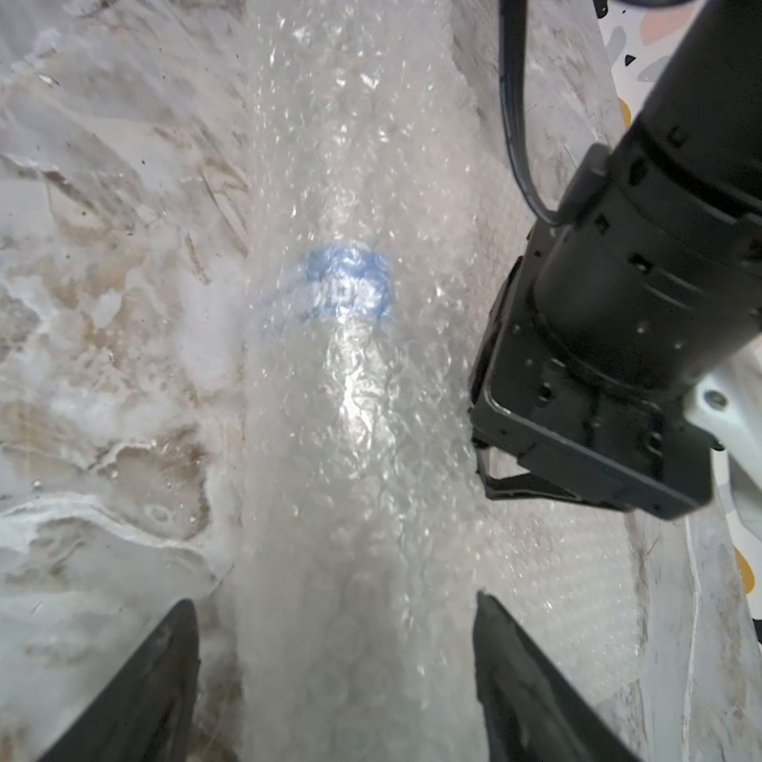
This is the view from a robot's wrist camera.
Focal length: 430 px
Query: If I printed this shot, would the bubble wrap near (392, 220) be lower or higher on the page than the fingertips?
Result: higher
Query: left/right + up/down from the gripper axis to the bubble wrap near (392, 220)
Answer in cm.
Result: right 2; up 7
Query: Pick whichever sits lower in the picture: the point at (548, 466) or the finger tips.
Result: the finger tips
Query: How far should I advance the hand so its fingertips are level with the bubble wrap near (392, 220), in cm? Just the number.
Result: 10
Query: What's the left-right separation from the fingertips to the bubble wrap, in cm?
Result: right 2
